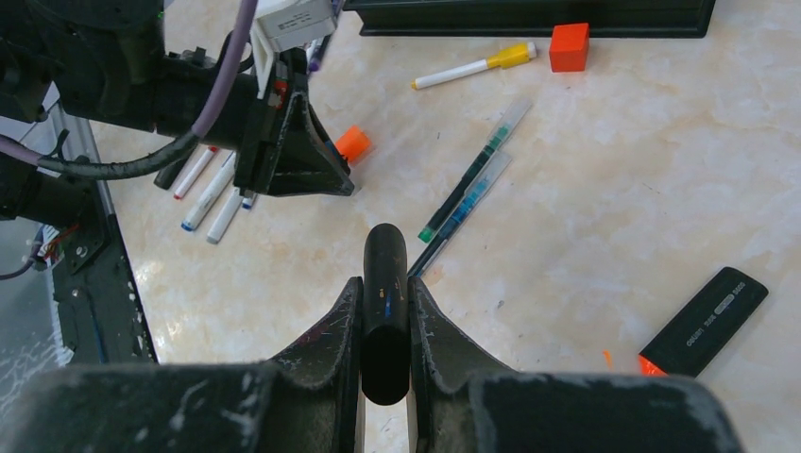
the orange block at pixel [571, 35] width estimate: 27 mm
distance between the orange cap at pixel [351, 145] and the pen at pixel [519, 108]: 153 mm
